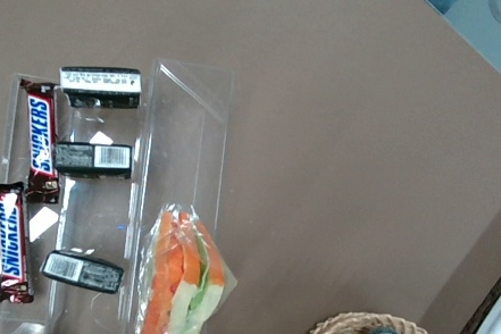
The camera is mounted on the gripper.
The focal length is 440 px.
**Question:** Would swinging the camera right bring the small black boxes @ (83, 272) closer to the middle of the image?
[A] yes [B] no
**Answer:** [B] no

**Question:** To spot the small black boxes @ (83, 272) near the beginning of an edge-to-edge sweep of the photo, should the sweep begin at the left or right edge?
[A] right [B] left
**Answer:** [B] left

